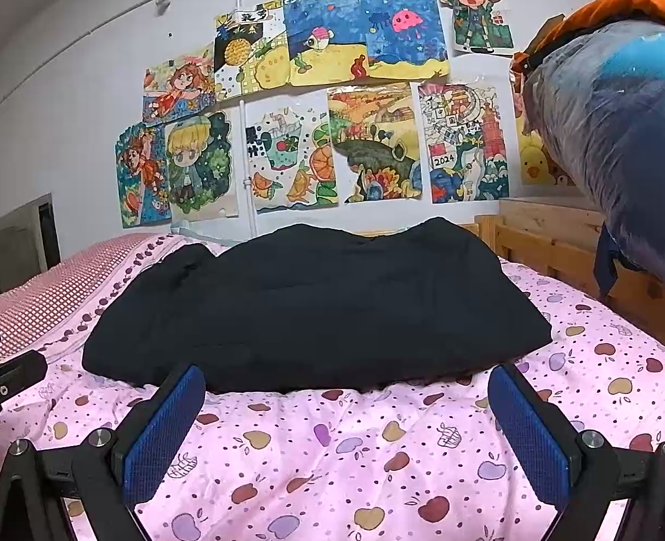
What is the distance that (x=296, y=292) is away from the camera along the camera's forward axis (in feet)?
1.08

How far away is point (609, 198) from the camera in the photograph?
28.5cm

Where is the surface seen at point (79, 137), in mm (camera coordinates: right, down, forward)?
(-1059, -547, 1047)

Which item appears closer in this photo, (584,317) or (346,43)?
(584,317)

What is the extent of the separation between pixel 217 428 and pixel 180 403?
156mm

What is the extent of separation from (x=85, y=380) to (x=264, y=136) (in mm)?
862

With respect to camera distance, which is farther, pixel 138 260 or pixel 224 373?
pixel 138 260

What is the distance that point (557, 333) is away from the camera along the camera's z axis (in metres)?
0.26

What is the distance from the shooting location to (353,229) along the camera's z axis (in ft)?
3.30

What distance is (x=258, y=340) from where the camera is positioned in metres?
0.30

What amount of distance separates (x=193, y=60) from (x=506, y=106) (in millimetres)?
1038

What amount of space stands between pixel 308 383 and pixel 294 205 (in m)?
0.78

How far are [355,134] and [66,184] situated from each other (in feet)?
4.05

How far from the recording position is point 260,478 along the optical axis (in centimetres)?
17.8

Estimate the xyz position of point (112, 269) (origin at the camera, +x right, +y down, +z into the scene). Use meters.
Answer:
(-0.431, -0.002, 0.565)

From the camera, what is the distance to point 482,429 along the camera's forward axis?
20.3 centimetres

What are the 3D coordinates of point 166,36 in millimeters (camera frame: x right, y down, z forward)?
(-617, -854, 920)

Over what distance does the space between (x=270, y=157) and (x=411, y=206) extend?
17.79 inches

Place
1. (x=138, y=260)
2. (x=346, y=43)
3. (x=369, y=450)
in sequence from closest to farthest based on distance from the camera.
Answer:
(x=369, y=450) < (x=138, y=260) < (x=346, y=43)

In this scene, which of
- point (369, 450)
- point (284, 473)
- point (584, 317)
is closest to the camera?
point (284, 473)

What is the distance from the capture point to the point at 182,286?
41.2 cm

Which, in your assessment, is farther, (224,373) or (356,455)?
(224,373)

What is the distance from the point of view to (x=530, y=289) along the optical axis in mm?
360
